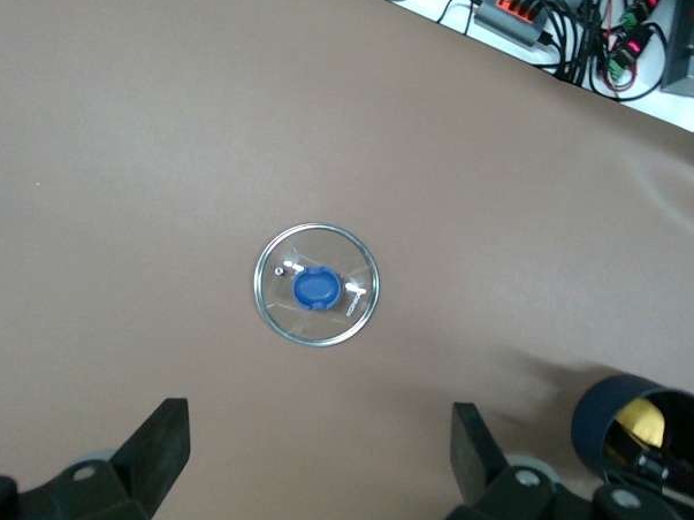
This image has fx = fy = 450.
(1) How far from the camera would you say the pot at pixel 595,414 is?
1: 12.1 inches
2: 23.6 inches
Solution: 2
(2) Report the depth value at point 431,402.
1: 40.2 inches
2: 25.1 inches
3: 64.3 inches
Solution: 2
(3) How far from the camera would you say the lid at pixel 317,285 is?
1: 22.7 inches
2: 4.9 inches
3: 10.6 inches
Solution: 1
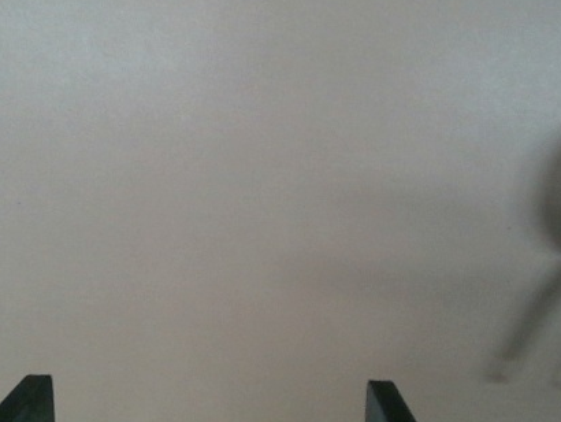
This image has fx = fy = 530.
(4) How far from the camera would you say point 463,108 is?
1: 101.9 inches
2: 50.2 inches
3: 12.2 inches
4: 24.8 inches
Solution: 4
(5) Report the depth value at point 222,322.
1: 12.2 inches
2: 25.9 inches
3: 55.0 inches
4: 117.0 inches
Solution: 2
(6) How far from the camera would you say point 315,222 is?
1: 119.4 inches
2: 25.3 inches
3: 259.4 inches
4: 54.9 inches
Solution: 2
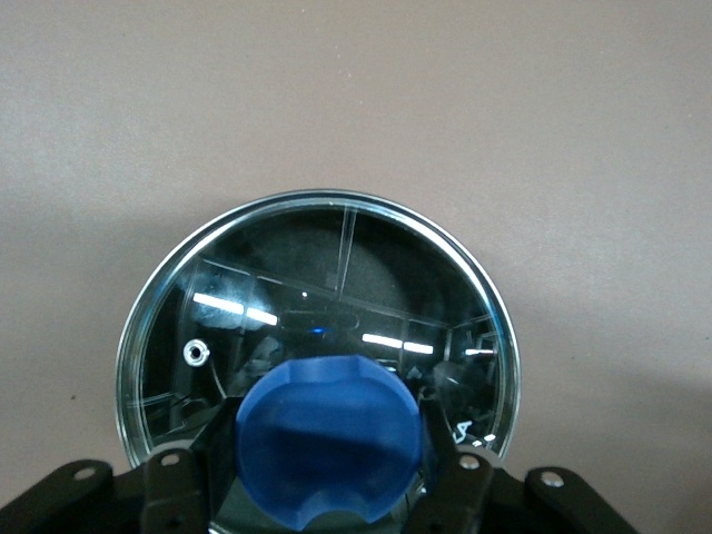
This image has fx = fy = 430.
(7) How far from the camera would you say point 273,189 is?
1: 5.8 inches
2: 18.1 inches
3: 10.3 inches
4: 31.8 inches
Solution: 3
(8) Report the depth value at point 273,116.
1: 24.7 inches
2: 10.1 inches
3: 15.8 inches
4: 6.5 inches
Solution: 2
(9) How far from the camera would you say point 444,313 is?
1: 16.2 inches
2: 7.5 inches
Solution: 2
